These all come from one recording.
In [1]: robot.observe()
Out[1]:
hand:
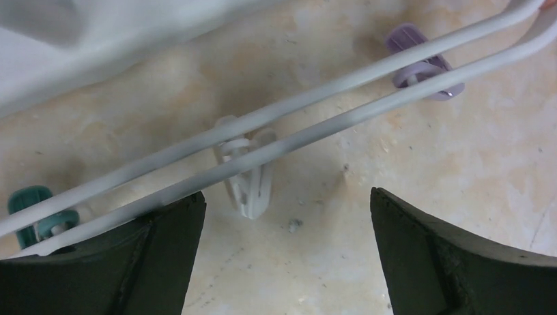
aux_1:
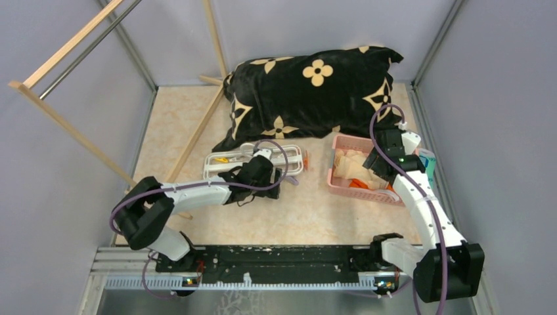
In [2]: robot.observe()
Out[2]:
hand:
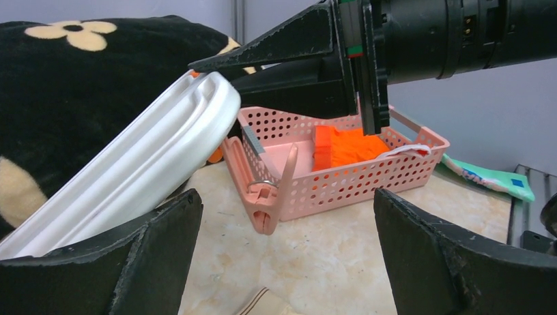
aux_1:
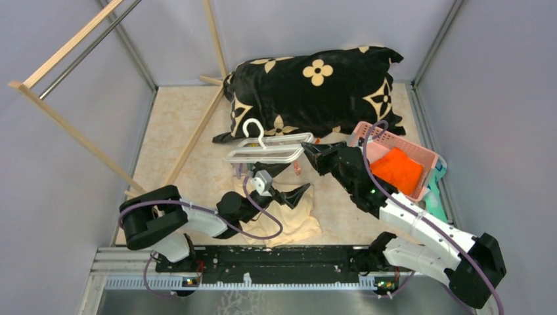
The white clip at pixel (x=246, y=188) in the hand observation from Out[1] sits 0.15m from the camera.
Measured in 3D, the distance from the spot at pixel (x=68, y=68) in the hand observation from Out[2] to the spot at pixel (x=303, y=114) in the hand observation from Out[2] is 0.31m.
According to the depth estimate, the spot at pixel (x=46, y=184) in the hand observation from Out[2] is 0.30m from the camera.
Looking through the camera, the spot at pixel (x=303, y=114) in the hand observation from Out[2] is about 0.16m away.
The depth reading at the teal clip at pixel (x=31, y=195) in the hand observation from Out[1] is 0.14m.
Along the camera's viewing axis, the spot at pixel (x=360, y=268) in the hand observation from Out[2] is 0.35m out.
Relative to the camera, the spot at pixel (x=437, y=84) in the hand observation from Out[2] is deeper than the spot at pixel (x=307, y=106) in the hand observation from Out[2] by 0.43m.
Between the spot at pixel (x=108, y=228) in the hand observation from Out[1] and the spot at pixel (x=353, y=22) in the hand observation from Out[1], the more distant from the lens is the spot at pixel (x=353, y=22) in the hand observation from Out[1].
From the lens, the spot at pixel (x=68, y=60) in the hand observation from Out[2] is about 0.34m away.
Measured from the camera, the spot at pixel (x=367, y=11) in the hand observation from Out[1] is 0.15m away.
